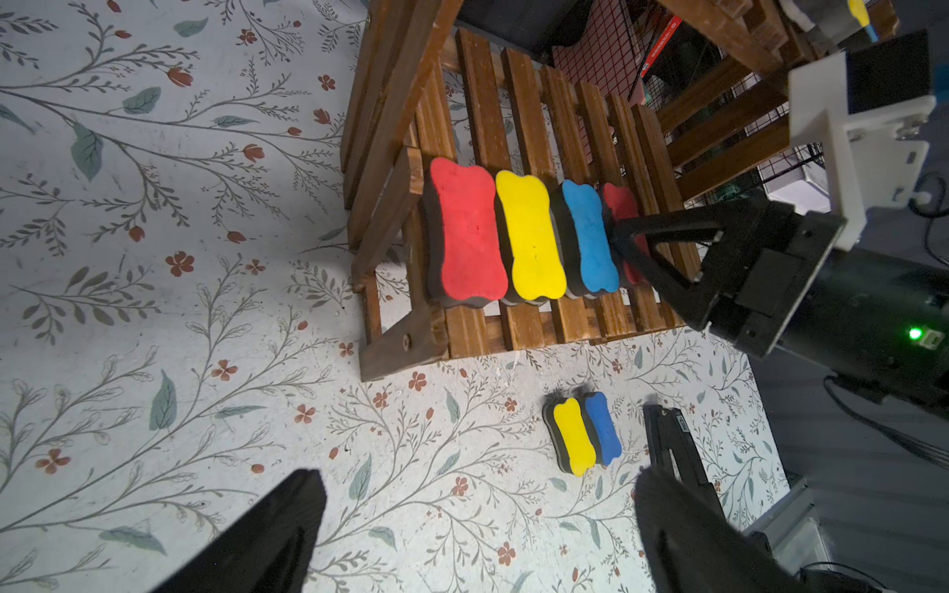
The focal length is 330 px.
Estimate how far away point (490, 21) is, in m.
0.496
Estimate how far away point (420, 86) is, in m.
0.149
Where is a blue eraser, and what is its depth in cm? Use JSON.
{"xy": [598, 418], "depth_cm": 36.5}
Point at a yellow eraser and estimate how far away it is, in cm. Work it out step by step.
Location: (539, 278)
Edges: (522, 176), (538, 298)
Size in pixels = sqrt((538 - 522)^2 + (298 - 176)^2) = 123 px
Actual size: about 6.7 cm
Depth = focal length * actual size / size in pixels = 330 * 6.7 / 123 = 18.0 cm
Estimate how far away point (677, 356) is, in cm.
50.7
